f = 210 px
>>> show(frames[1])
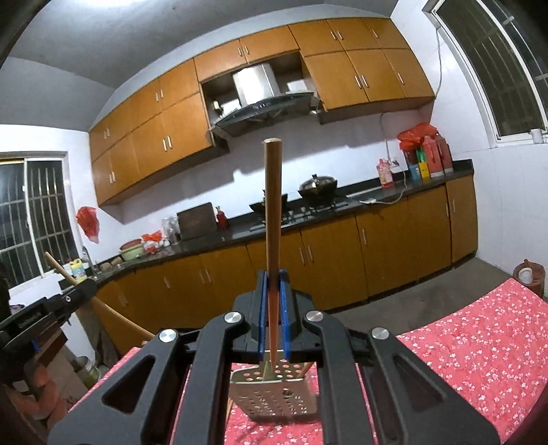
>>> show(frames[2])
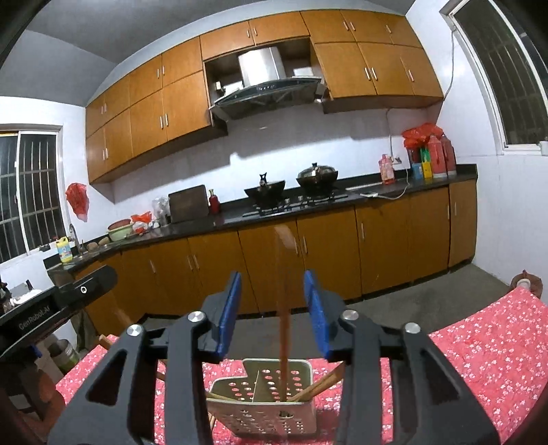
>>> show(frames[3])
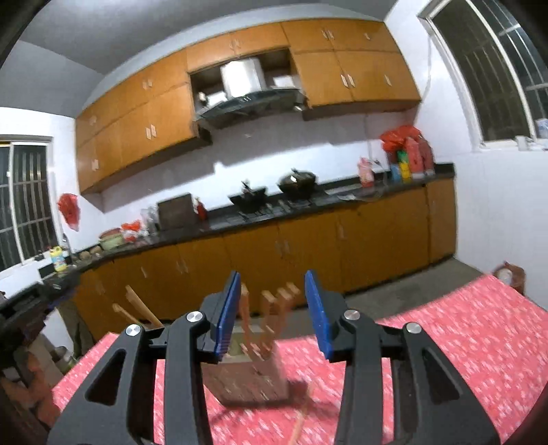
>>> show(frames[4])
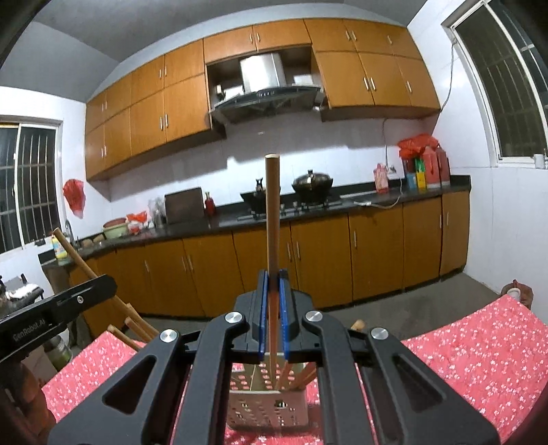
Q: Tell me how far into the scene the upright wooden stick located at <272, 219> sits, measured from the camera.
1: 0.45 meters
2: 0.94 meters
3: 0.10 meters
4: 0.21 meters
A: 3: 0.10 meters
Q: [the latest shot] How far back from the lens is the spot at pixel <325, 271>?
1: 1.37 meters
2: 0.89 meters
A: 1: 1.37 meters
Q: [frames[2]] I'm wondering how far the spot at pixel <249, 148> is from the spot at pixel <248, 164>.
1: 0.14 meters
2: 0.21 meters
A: 1: 0.14 meters
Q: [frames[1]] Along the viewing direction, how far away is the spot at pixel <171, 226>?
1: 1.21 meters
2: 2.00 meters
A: 2: 2.00 meters
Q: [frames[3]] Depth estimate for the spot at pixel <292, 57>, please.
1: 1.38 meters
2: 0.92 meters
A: 1: 1.38 meters
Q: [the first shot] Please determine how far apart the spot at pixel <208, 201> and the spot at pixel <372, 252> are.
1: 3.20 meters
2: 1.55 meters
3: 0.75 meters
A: 2: 1.55 meters
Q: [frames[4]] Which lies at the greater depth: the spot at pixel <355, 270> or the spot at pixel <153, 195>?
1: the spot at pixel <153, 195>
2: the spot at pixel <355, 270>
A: 1: the spot at pixel <153, 195>
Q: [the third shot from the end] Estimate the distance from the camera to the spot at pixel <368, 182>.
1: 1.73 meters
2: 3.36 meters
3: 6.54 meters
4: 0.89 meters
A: 1: 1.73 meters
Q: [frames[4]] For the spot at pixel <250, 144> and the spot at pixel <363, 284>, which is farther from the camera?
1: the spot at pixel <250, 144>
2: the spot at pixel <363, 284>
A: 1: the spot at pixel <250, 144>
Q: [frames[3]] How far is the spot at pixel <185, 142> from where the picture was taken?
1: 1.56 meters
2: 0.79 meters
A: 1: 1.56 meters
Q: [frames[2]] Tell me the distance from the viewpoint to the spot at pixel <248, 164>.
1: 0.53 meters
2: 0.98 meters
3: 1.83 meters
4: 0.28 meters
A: 3: 1.83 meters
